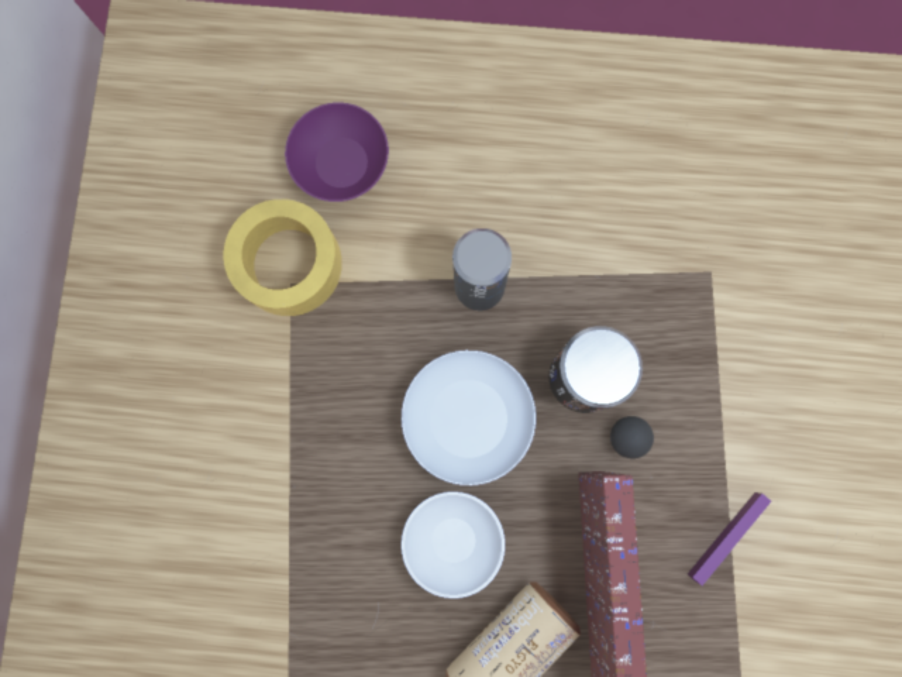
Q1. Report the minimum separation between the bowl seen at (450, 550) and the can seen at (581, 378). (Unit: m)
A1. 0.127m

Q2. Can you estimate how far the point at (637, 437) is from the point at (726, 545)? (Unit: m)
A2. 0.137m

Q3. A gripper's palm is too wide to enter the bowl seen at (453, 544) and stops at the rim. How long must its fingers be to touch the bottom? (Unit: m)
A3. 0.035m

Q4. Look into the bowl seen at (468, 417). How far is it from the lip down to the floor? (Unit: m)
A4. 0.037m

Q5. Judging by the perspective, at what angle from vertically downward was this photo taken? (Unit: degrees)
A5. 8 deg

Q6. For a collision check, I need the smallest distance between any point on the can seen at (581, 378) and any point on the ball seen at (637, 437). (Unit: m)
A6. 0.017m

